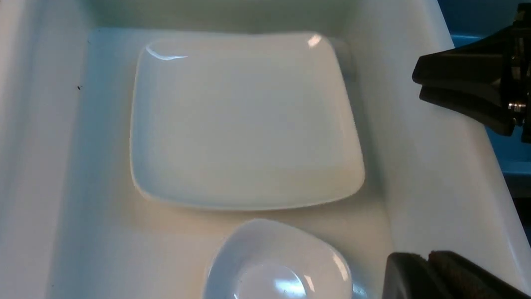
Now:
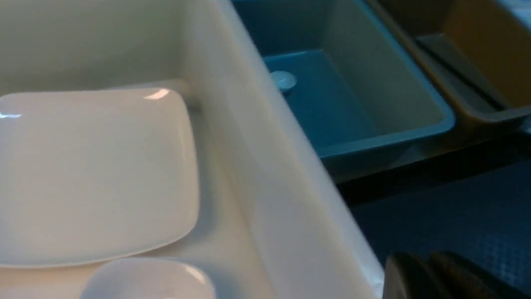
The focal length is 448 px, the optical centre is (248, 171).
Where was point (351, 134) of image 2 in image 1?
[520, 144]
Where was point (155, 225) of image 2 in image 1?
[292, 191]
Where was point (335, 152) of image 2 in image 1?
[512, 170]
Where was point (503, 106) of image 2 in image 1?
out of view
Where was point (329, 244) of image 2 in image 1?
hidden
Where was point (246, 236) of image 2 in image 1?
[381, 228]
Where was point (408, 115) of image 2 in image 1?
out of view
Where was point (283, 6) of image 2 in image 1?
out of view
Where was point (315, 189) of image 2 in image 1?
[497, 218]
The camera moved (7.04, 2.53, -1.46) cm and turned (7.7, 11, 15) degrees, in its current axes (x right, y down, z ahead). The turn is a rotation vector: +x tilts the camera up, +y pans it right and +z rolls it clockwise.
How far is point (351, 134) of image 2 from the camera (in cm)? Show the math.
In image 1: (520, 144)
Lens distortion: small
With the camera's turn undone = (520, 144) rotated by (-7.7, -11, -15) degrees = (406, 151)
Parallax in x = 406 − 351 = 55 px
Pixels from centre = 406 − 248 = 158 px
Depth = (focal length × move right − pixels from centre × move ahead) / parallax = (448 × 7.04 − 158 × (-1.46)) / 55 = (3153.92 − (-230.68)) / 55 = 3384.6 / 55 = 61.5 cm
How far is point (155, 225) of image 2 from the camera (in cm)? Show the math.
In image 1: (292, 191)
Lens distortion: small
With the camera's turn undone = (292, 191) rotated by (-7.7, -11, -15) degrees = (218, 250)
Parallax in x = 218 − 155 = 63 px
Pixels from centre = 218 − 248 = -30 px
Depth = (focal length × move right − pixels from centre × move ahead) / parallax = (448 × 7.04 − (-30) × (-1.46)) / 63 = (3153.92 − 43.8) / 63 = 3110.12 / 63 = 49.4 cm
